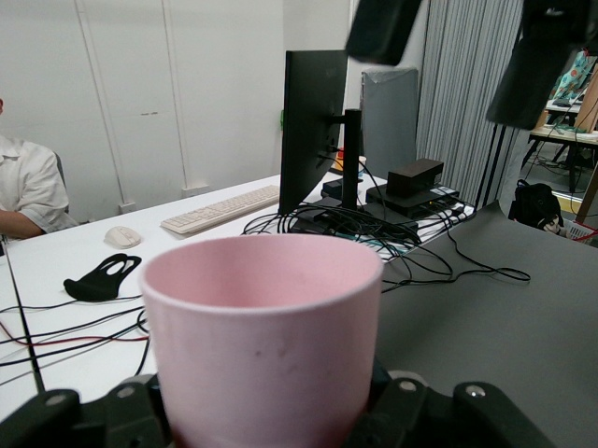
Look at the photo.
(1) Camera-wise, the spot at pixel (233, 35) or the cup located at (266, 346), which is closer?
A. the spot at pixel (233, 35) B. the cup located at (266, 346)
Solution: B.
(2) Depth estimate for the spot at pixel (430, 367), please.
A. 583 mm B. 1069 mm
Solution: A.
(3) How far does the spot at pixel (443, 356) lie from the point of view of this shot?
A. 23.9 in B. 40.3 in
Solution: A.
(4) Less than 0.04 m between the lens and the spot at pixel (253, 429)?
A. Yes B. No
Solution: B.
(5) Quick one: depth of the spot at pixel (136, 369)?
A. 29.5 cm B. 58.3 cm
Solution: B.
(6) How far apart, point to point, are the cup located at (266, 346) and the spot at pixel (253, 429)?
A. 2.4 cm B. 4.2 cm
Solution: A.
